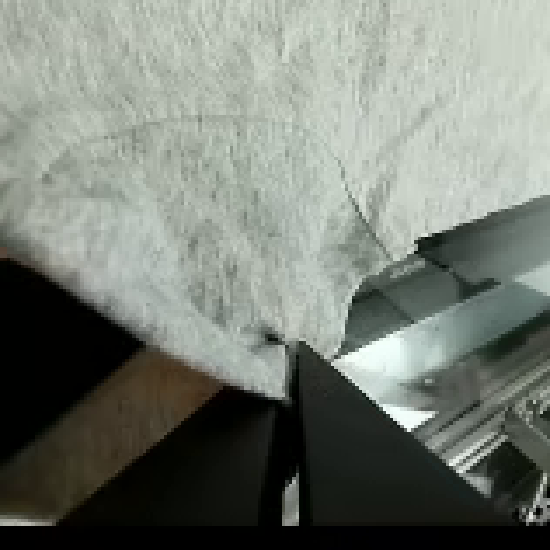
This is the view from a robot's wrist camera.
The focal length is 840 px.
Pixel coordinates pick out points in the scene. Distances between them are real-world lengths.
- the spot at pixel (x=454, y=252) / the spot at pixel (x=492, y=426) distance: 5.0 in
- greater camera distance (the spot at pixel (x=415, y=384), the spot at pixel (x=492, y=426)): The spot at pixel (x=492, y=426)
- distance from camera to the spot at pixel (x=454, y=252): 16.7 in
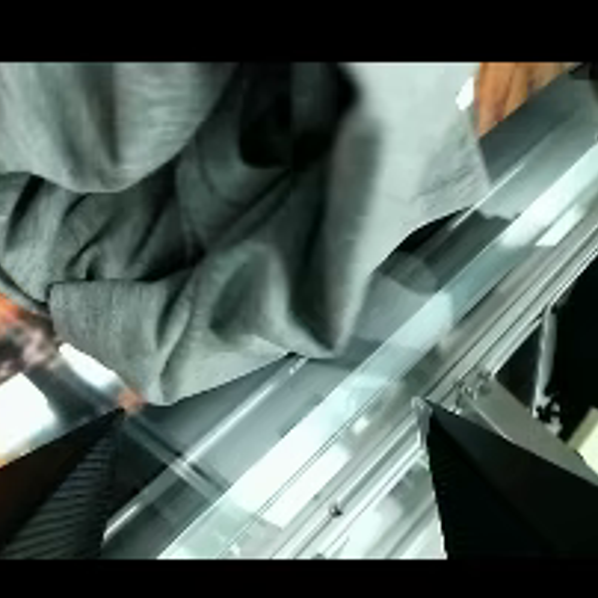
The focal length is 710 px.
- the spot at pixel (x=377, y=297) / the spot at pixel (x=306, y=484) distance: 4.8 in
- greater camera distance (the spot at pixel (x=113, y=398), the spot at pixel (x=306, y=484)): The spot at pixel (x=306, y=484)
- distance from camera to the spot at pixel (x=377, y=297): 17.6 in
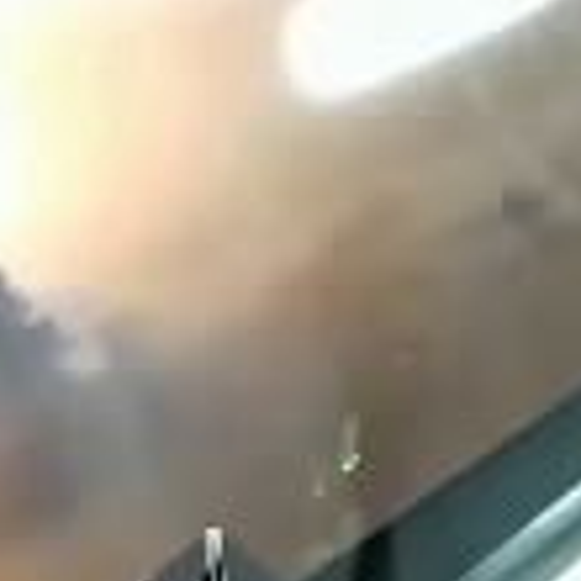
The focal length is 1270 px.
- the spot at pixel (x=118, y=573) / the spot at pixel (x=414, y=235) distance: 9.1 in
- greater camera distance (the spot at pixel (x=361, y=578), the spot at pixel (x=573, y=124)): The spot at pixel (x=573, y=124)
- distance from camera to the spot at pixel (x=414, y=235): 24.3 in
